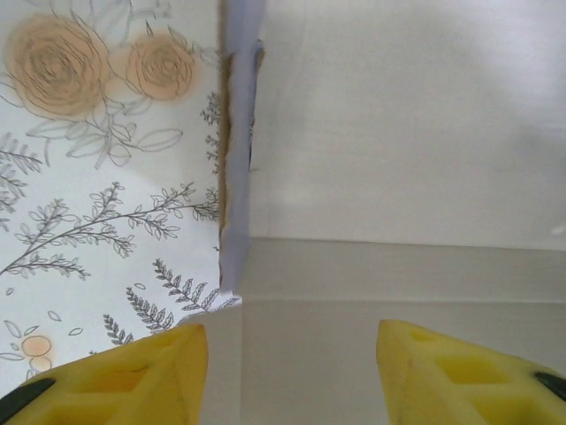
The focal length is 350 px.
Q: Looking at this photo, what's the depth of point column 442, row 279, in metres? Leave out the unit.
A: 0.18
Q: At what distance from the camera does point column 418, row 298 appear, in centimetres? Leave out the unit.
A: 18
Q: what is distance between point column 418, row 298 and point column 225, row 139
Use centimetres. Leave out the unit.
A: 12
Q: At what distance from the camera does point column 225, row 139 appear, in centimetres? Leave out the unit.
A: 16
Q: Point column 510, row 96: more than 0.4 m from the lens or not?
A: No
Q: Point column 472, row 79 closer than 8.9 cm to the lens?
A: No
